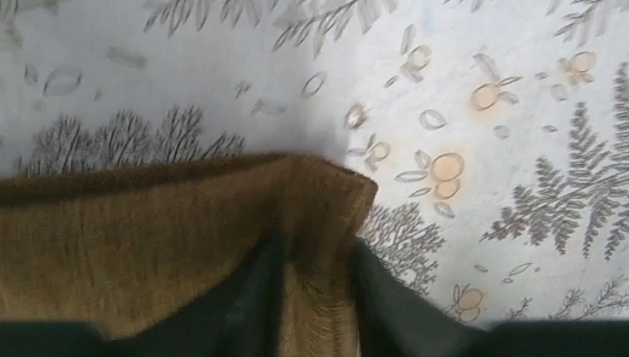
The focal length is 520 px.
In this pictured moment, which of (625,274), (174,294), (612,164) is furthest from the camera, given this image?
(625,274)

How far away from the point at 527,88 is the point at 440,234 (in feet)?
0.176

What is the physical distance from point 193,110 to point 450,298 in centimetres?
11.6

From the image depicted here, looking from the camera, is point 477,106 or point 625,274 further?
point 625,274

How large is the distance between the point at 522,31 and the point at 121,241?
0.123m

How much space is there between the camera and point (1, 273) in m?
0.125

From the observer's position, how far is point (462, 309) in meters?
0.192

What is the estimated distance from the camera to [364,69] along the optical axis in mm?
137

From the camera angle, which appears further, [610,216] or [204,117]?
[610,216]

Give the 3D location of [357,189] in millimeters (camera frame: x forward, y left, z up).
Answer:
(142, -12, -3)

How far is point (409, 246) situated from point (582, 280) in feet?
0.284

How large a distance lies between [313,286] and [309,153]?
0.038 meters

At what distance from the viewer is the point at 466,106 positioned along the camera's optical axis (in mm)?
152

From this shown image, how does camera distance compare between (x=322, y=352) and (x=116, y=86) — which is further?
(x=322, y=352)

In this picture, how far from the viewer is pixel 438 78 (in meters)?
0.145

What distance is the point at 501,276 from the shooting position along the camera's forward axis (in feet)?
0.626

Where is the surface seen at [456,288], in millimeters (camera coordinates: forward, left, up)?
(186, -51, -40)

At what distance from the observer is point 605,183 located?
7.24 inches

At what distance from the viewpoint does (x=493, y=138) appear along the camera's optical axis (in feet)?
0.525

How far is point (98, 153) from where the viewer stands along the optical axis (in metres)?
0.127

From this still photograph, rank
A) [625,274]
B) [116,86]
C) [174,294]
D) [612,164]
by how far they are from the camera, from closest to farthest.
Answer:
[116,86], [174,294], [612,164], [625,274]

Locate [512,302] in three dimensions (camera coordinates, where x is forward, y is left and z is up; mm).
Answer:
(199, -77, -48)

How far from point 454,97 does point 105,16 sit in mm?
94
